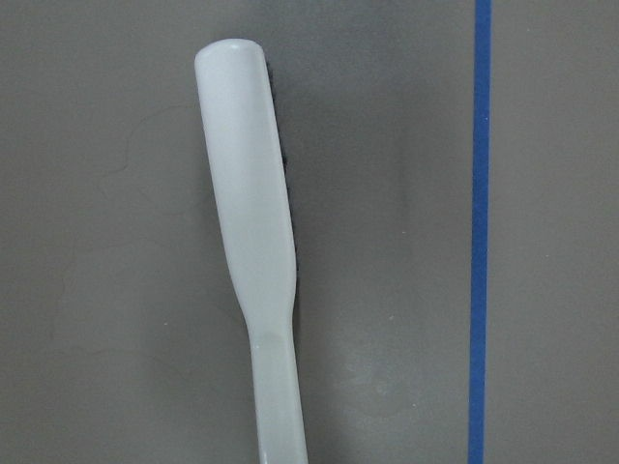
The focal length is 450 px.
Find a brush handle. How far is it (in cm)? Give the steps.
Pixel: (274, 364)
Edge pixels: (255, 401), (299, 396)
Size in the image = √((299 − 255)² + (401 − 396)²) = 44 px
True size ≈ 2.6 cm
Depth = focal length × true size / size in the image = 450 × 2.6 / 44 = 26.6 cm
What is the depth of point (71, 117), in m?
0.295
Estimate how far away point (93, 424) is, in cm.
30.8
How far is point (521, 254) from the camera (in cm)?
28.6
